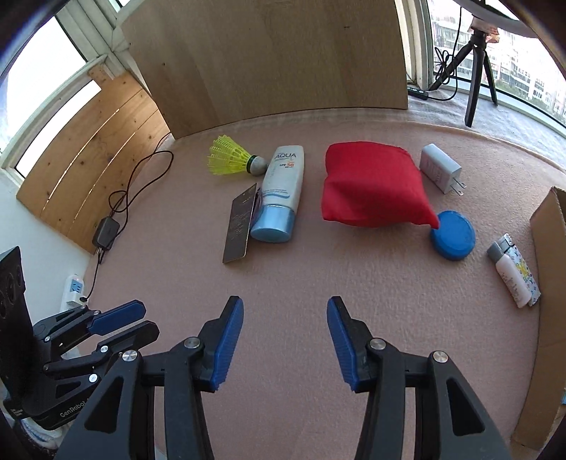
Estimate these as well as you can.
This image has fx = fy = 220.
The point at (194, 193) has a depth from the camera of 325 mm.
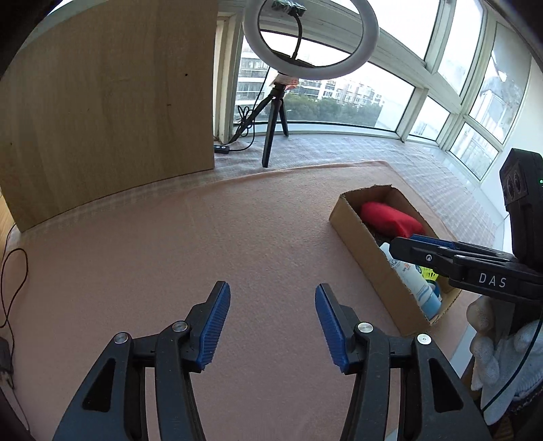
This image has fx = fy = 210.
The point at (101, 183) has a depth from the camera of 301 mm.
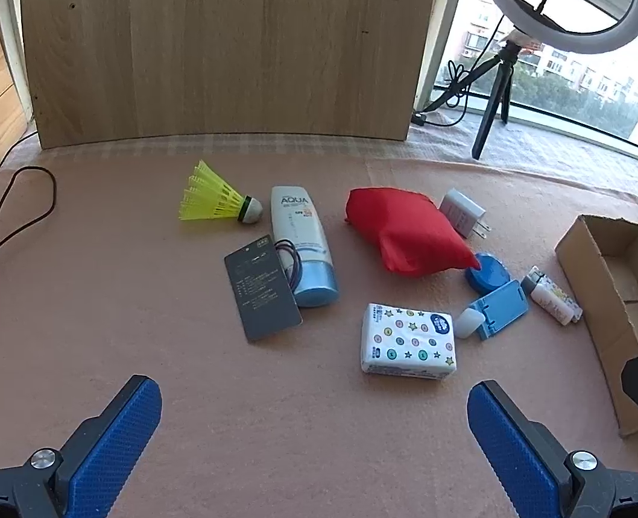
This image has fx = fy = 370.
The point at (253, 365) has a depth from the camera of 281 mm.
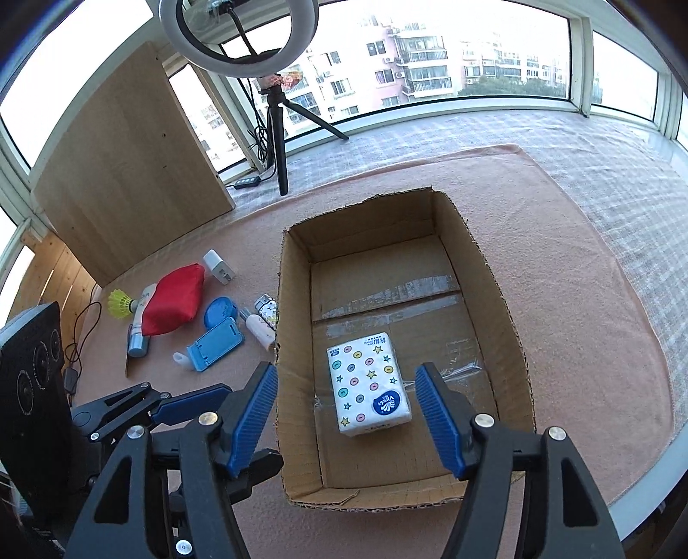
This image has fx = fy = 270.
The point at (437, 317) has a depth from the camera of 237 mm.
